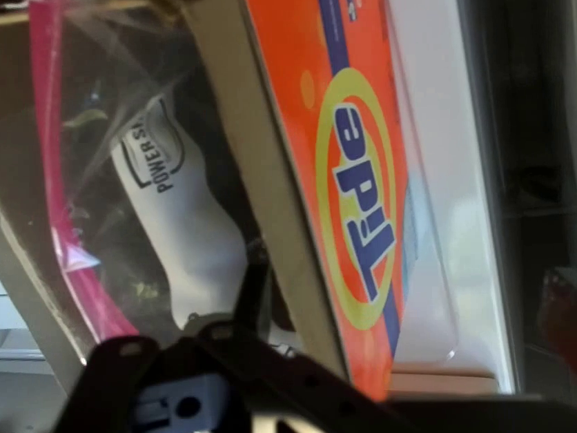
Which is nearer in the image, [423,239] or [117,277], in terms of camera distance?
[117,277]

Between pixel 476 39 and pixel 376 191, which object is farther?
pixel 476 39

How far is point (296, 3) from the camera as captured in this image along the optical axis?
0.191 m

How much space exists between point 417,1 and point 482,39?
6.1 cm

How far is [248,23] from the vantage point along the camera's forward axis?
0.514 ft

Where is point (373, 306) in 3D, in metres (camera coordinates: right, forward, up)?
(0.045, 0.263, -0.047)

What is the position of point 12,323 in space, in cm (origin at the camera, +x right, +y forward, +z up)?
(-34.5, 64.7, -13.5)

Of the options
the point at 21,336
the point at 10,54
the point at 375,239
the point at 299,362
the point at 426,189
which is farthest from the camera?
the point at 21,336

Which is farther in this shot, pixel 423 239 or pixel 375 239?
pixel 423 239

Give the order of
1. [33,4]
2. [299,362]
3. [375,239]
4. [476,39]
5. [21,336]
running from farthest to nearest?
1. [21,336]
2. [476,39]
3. [375,239]
4. [33,4]
5. [299,362]

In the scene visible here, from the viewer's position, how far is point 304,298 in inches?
7.60

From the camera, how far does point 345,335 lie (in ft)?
0.739

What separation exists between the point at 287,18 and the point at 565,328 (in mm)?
136

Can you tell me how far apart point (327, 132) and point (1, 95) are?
0.387 feet

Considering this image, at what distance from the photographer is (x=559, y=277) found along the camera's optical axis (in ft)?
0.473

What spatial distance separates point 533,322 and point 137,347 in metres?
0.421

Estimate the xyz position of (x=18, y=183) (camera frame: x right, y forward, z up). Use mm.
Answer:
(-93, 178, 11)

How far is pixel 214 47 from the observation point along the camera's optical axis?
0.461ft

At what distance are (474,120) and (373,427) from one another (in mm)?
285

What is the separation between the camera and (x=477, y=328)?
1.301 feet

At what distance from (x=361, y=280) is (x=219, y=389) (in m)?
0.146

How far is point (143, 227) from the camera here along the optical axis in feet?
0.566

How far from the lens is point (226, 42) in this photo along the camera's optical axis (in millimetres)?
145
